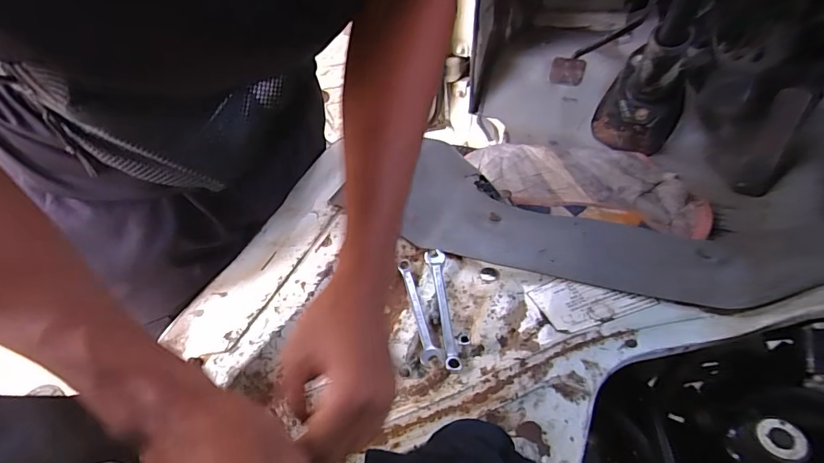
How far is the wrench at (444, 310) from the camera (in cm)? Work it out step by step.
Opposite edges: (433, 250), (457, 371)
Physical size parallel to the image plane ≈ 13.3 cm
Size in pixels = √((457 - 433)² + (371 - 250)²) = 123 px
Focal length ≈ 460 px
Depth = focal length · physical size / size in pixels = 460 · 13.3 / 123 = 49.7 cm
